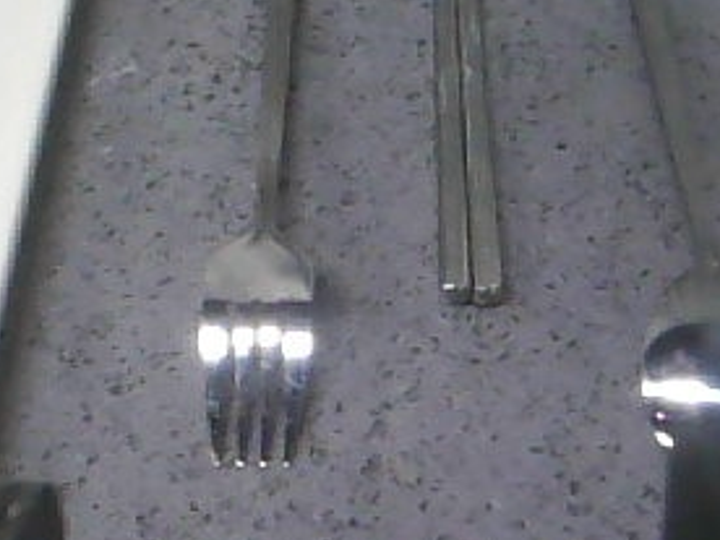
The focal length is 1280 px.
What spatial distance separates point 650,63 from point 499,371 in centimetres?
9.5

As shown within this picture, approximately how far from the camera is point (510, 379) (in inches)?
10.93

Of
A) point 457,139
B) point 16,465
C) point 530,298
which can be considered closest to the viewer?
point 16,465

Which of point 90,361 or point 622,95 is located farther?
point 622,95

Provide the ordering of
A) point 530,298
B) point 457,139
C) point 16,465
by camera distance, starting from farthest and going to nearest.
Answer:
point 457,139
point 530,298
point 16,465

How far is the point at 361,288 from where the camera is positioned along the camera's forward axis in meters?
0.29

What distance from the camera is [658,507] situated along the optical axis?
26.2 centimetres

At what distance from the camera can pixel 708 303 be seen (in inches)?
11.24

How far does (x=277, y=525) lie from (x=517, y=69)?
0.13m

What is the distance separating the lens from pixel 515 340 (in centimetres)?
28.3

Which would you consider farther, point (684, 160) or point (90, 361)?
point (684, 160)

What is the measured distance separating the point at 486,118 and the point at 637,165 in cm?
3.8

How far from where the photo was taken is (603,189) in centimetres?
30.5

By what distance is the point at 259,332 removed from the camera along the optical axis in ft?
0.91

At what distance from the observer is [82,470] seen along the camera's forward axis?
266 mm

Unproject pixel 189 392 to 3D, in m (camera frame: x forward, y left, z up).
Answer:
(0.276, 0.037, -0.026)

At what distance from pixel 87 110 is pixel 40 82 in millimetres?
14

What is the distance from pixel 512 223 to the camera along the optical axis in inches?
11.82

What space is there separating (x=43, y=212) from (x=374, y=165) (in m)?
0.08

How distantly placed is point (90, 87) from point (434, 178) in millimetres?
90

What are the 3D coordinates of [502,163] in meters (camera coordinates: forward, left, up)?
(0.310, -0.034, 0.026)

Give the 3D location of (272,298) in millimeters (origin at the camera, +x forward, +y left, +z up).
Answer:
(280, 19, -6)
